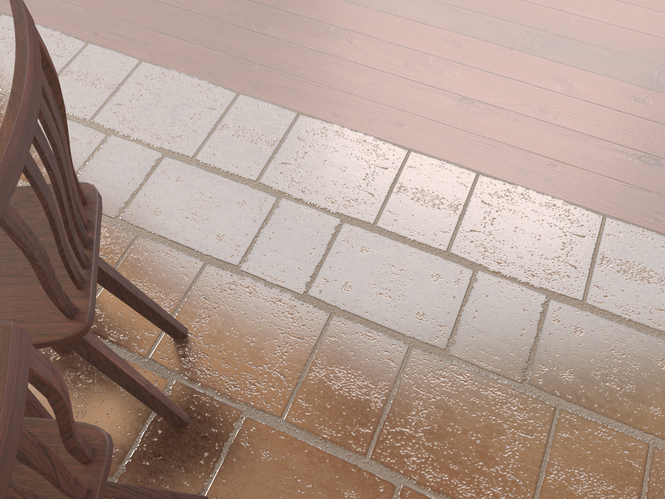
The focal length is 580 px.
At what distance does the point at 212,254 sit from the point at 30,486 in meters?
1.26

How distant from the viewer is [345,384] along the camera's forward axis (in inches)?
76.5

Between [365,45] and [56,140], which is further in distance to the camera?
[365,45]

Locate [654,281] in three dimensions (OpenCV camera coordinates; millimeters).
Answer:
(1194, 119, 2137)

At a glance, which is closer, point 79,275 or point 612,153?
point 79,275

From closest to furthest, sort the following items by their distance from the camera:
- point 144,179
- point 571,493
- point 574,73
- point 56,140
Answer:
point 56,140 → point 571,493 → point 144,179 → point 574,73

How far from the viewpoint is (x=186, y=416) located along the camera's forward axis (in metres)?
1.86

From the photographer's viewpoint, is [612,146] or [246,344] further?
[612,146]

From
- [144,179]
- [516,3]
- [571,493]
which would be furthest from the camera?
[516,3]

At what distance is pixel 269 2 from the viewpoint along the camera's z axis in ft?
9.55

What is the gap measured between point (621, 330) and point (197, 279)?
1.54m

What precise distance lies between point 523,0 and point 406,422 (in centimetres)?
222

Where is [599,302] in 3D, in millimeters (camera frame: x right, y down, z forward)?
(972, 193, 2095)

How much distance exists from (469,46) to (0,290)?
7.62 ft

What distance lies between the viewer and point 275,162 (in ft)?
7.91

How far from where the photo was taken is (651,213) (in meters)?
2.29

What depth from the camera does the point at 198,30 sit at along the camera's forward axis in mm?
2806

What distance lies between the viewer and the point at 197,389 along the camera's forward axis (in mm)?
1935

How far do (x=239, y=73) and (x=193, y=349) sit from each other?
1.34 m

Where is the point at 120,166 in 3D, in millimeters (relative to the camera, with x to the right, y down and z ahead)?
(-883, -345, 2398)

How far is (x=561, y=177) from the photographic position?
2.37 m

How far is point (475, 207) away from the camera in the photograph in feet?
7.54

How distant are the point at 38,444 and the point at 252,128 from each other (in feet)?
6.45
